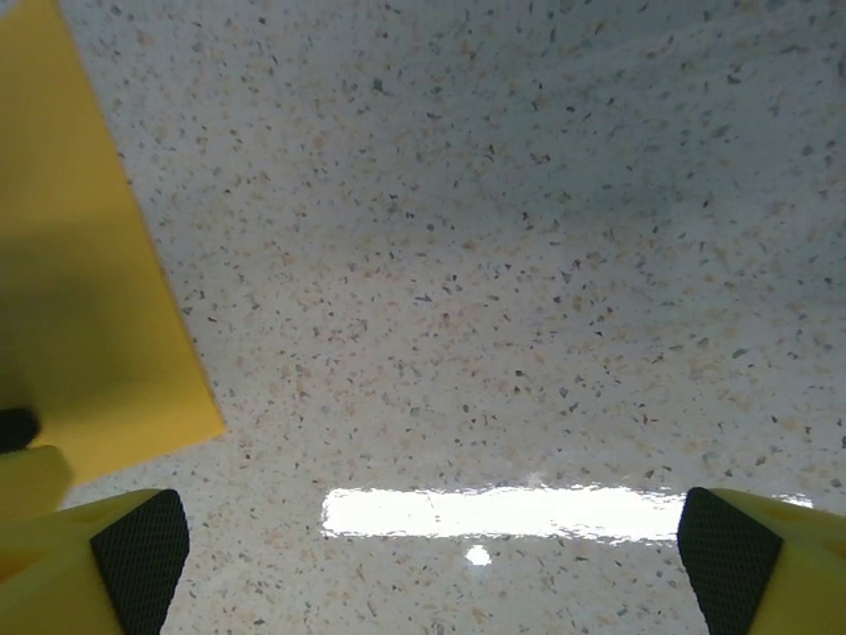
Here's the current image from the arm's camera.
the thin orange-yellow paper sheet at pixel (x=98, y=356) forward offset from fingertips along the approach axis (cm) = 12
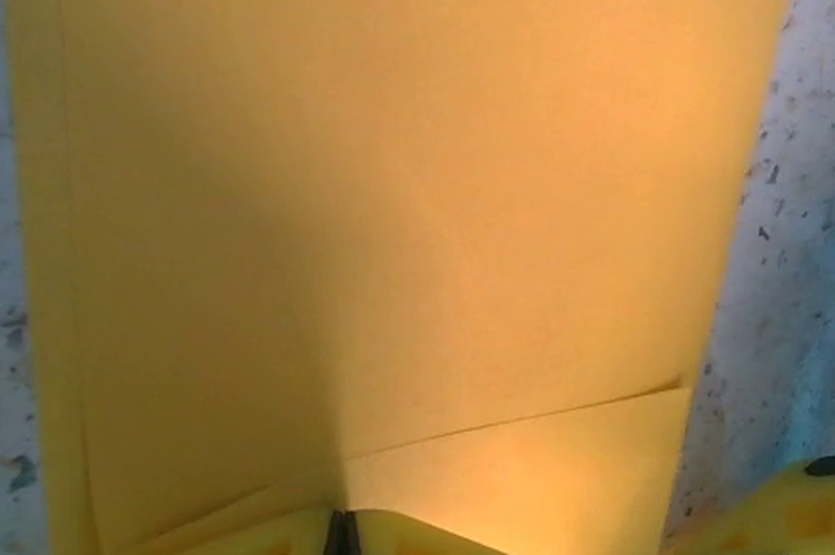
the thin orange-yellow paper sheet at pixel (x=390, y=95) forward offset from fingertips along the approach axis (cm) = 1
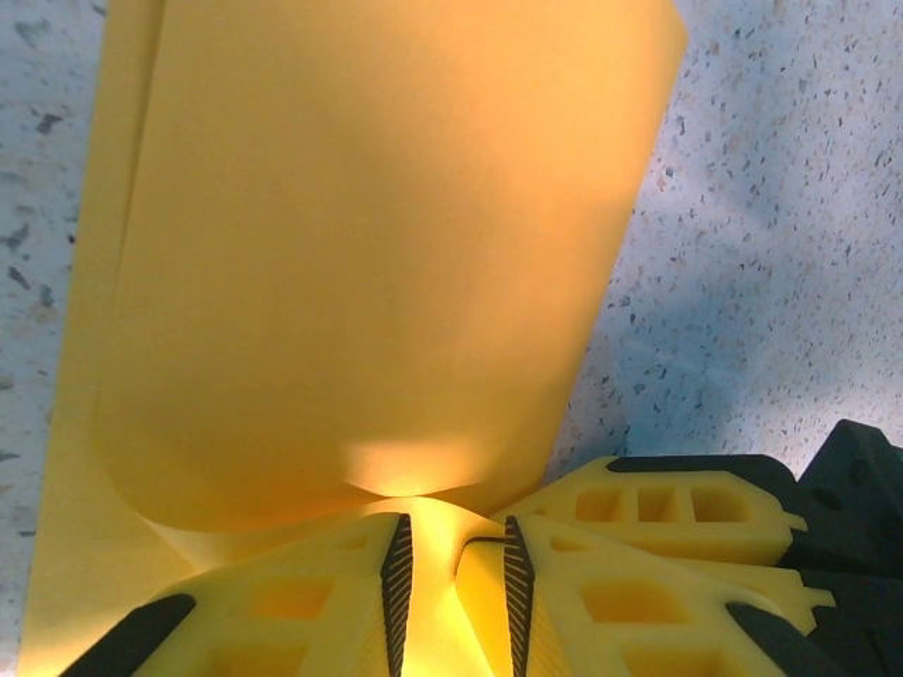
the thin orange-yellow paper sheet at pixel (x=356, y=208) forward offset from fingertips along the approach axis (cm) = 2
